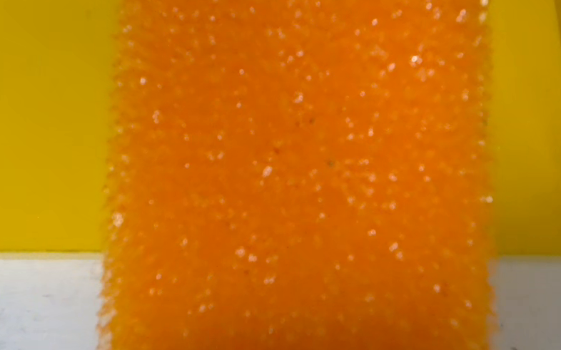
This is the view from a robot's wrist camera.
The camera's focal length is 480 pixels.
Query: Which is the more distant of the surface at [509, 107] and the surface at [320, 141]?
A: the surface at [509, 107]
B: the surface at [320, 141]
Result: A: the surface at [509, 107]
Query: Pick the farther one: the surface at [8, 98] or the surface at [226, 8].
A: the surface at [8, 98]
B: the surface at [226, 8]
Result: A: the surface at [8, 98]
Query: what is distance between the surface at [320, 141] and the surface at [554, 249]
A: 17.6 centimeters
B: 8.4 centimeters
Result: B: 8.4 centimeters
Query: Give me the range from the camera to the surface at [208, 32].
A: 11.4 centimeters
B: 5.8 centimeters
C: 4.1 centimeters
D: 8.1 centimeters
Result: D: 8.1 centimeters
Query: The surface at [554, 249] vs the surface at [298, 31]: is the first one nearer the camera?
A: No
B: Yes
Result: A: No
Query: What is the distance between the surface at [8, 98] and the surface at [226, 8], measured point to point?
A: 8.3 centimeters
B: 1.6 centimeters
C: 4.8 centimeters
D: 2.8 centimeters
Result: A: 8.3 centimeters
